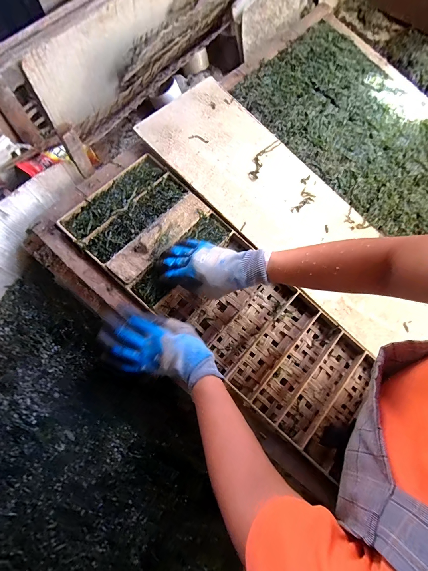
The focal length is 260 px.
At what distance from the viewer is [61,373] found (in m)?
0.56

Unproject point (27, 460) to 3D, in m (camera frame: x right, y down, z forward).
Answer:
(-0.335, 0.316, 0.466)

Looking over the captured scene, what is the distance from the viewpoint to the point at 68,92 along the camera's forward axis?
61.3cm

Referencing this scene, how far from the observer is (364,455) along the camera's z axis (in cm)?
21.9

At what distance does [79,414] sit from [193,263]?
15.50 inches

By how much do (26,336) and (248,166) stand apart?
23.83 inches

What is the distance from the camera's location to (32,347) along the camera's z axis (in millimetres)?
575

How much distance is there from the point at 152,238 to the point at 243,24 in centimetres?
62.3

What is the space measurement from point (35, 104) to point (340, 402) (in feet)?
2.85

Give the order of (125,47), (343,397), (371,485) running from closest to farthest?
(371,485) < (343,397) < (125,47)

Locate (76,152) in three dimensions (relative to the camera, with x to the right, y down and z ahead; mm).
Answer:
(-260, -249, 532)

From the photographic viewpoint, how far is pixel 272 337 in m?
0.51

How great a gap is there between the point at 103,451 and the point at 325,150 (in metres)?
0.77

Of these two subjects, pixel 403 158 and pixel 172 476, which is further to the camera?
pixel 403 158

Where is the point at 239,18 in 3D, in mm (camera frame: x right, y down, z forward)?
(65, -655, 700)

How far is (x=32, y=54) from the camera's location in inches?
20.55

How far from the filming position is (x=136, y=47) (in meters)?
0.64

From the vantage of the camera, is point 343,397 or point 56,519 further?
point 343,397

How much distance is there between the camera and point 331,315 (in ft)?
1.69

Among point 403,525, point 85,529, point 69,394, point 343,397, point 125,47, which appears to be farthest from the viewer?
point 125,47

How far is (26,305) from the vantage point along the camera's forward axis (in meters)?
0.59

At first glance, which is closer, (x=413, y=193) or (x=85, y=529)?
(x=85, y=529)

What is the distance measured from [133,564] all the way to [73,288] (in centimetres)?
45.1
